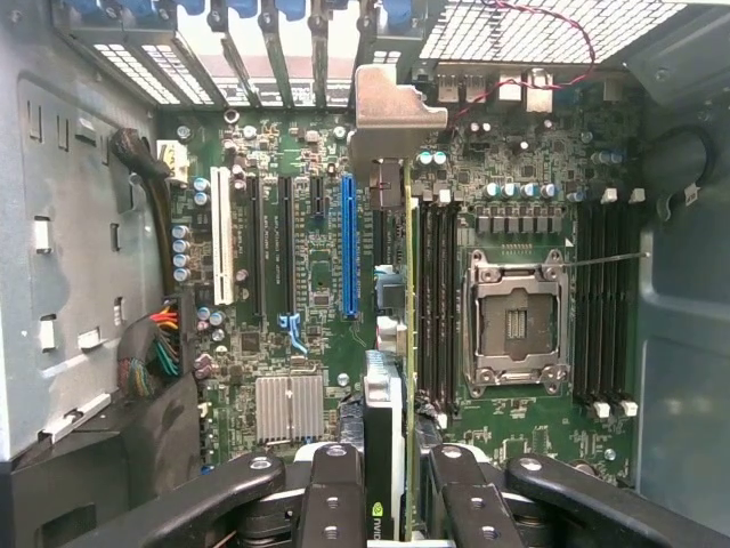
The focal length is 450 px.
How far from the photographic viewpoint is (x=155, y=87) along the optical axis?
24.5 cm

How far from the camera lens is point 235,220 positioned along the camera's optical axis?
294 millimetres

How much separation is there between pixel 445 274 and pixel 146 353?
0.19m

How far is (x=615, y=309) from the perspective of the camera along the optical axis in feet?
1.05

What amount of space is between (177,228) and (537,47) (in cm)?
23.9

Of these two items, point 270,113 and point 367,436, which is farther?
point 270,113

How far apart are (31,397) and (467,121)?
27.6cm

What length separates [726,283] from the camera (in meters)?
0.25

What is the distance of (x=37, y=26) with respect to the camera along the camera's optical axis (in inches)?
6.75

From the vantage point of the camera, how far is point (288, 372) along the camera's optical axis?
303 millimetres

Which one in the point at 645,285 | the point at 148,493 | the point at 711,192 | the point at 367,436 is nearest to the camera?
the point at 367,436

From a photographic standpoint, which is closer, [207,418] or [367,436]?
[367,436]

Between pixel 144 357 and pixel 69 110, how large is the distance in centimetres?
12.1

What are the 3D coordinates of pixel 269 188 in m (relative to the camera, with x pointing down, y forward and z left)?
(-0.059, 0.294, 0.062)

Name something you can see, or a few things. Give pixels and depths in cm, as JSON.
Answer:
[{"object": "gpu", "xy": [386, 421], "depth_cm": 12.7}, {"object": "green motherboard", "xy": [308, 285], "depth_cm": 30.1}, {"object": "bare CPU socket", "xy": [514, 321], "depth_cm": 31.2}, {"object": "heatsink", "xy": [290, 408], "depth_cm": 30.1}]

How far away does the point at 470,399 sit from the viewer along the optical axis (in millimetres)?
316

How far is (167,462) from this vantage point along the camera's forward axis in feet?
0.73

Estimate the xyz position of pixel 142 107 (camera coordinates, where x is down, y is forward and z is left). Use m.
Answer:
(-0.102, 0.265, 0.132)
